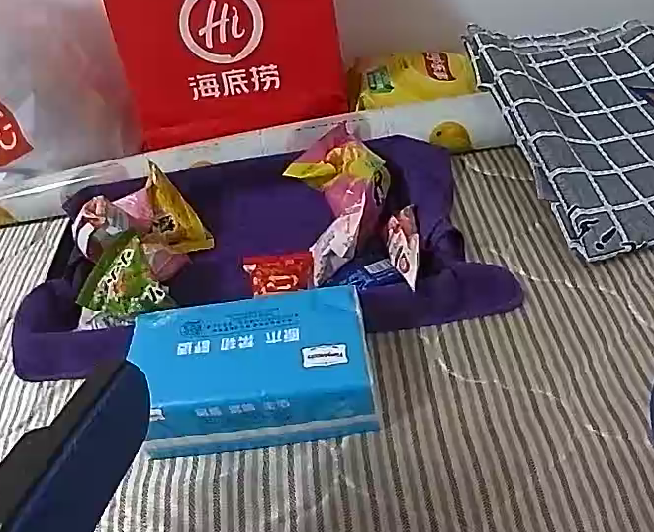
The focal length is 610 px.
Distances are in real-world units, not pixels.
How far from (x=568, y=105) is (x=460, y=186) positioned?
13.8 centimetres

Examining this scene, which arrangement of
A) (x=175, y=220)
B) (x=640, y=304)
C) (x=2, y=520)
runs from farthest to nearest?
(x=175, y=220)
(x=640, y=304)
(x=2, y=520)

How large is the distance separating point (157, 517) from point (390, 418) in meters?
0.162

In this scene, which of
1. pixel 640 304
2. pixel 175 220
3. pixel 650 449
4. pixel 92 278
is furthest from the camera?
pixel 175 220

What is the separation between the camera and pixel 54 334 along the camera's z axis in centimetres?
43.2

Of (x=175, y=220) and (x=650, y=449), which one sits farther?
(x=175, y=220)

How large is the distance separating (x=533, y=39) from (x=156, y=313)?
49.3 centimetres

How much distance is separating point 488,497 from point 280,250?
27.7 cm

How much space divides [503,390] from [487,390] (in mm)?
10

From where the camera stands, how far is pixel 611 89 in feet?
1.835

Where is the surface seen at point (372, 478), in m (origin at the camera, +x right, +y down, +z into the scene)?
(0.025, 0.128, 0.352)

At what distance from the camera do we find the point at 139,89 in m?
0.599

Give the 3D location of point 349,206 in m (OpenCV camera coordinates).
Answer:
(0.018, -0.048, 0.491)

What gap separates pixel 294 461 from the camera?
37.1cm

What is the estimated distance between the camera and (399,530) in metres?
0.324

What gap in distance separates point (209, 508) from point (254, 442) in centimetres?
5.3

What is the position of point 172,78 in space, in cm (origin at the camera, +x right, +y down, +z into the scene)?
(-16.2, -18.7, 59.1)

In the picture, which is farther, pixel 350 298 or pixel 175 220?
pixel 175 220

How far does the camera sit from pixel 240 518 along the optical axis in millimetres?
345

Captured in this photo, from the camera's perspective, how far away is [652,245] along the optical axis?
1.492ft

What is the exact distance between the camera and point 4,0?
505 millimetres

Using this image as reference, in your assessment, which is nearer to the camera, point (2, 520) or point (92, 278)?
point (2, 520)

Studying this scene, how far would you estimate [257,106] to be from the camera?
2.008 ft
